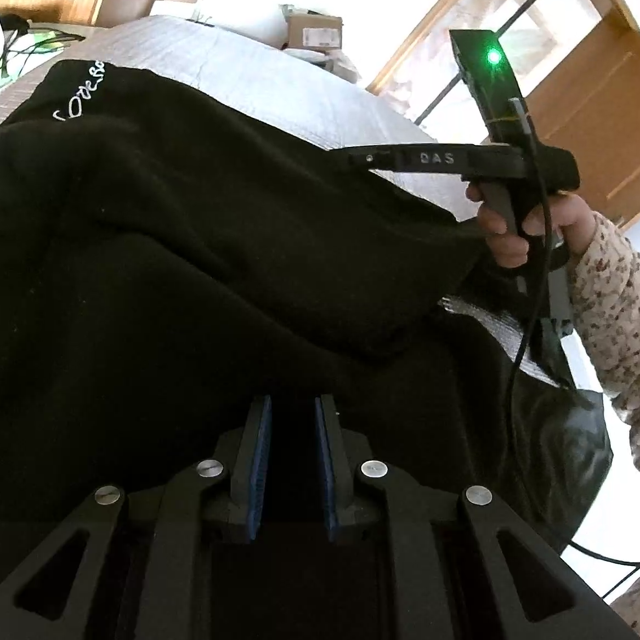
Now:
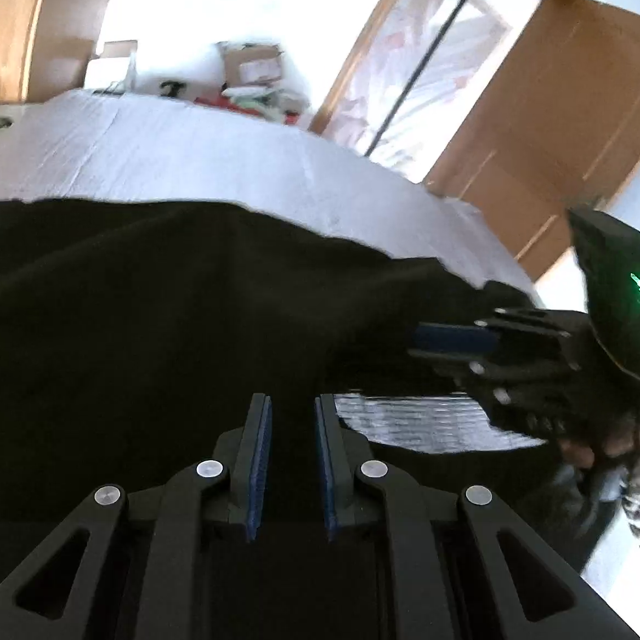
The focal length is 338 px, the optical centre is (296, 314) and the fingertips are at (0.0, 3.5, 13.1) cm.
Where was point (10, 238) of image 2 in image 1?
[136, 100]
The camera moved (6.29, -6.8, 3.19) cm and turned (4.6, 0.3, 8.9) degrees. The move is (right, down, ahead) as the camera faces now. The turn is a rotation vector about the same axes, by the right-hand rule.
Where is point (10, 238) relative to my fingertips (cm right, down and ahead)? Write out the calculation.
In image 1: (136, 100)
Lens distortion: too large to triangulate
Estimated depth ≈ 14.7 cm
Right of the camera ≈ -17.5 cm
Down from the camera ≈ -4.7 cm
Offset = (right, down, depth) - fingertips = (-17.5, -4.7, 14.7) - (0.0, 3.5, 13.1) = (-17.5, -8.2, 1.6) cm
Between the fingers? no
